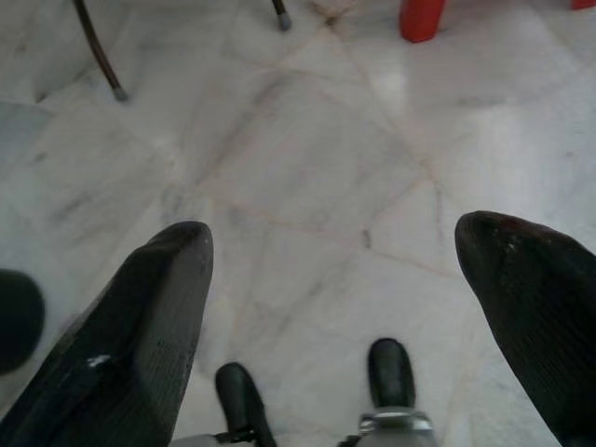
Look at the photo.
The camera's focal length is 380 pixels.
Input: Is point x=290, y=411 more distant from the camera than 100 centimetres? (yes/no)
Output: No
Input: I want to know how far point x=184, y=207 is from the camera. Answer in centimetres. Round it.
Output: Roughly 78 centimetres from the viewpoint.
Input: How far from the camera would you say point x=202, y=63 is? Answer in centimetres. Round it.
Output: I'd say 85 centimetres.
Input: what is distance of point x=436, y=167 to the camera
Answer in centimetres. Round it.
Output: Around 67 centimetres.
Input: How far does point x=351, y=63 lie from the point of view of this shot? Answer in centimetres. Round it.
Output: Its depth is about 78 centimetres.
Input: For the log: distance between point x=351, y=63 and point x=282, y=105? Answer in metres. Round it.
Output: About 0.17 metres.
